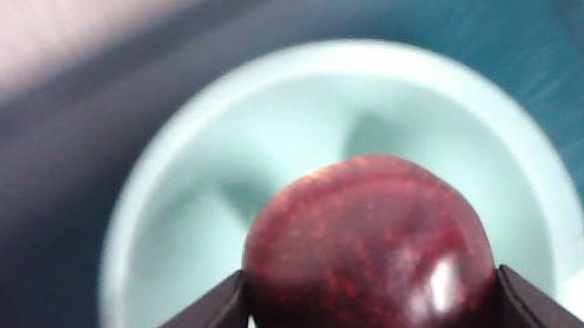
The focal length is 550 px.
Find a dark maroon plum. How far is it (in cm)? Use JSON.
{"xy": [369, 265], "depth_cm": 10.0}
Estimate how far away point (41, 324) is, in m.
0.19
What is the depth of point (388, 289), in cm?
9.8
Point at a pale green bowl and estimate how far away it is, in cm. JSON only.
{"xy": [185, 196], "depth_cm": 18.8}
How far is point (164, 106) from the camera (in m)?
0.20
